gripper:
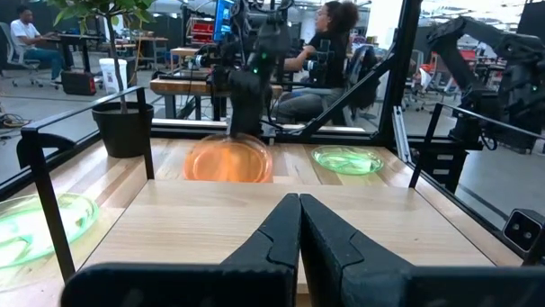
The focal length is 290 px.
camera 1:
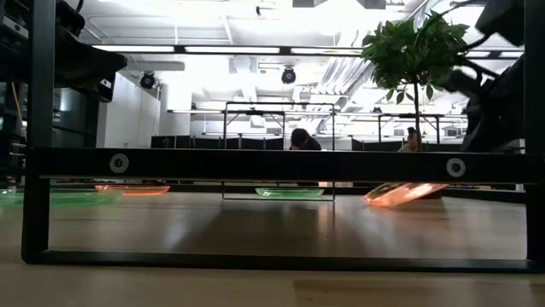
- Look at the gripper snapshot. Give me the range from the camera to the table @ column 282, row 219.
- approx. 80 mm
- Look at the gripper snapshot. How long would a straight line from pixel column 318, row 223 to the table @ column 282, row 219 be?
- approx. 10 mm
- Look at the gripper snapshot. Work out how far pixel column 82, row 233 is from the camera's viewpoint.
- approx. 381 mm
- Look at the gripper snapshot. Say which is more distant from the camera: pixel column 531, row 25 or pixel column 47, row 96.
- pixel column 47, row 96
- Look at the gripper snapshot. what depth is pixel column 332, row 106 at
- approx. 761 mm
